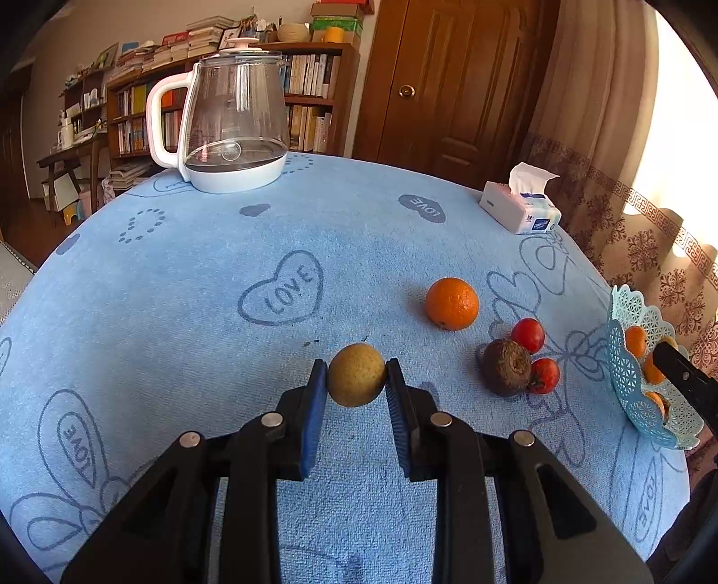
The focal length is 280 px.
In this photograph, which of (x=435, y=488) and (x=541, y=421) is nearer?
(x=435, y=488)

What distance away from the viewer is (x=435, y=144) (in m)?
1.152

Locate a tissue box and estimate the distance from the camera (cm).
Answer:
(520, 211), 33.5 cm

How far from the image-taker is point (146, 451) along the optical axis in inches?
3.80

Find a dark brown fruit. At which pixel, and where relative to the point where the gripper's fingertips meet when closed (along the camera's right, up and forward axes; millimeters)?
(507, 367), offset (98, -11, 24)

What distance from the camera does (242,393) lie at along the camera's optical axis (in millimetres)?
138

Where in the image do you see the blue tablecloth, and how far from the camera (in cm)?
(224,360), 15.0 cm

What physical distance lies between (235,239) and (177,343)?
0.116 metres

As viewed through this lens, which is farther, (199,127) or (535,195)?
(535,195)

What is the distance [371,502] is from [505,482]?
8.0cm

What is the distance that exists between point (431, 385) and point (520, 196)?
340mm

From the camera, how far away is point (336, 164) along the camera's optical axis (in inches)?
16.24

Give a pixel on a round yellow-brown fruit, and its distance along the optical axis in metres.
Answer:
(356,375), 0.108 metres

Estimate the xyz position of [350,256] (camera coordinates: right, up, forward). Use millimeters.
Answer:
(-5, 35, 241)

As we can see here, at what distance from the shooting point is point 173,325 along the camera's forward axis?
0.517 feet

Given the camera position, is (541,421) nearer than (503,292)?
Yes

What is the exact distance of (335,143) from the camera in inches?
42.75

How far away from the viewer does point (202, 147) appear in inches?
10.64

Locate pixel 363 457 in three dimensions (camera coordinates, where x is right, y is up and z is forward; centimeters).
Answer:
(0.4, -8.3, 12.5)

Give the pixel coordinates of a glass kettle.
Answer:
(233, 121)

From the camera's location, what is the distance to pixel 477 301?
188mm

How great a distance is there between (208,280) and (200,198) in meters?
0.156
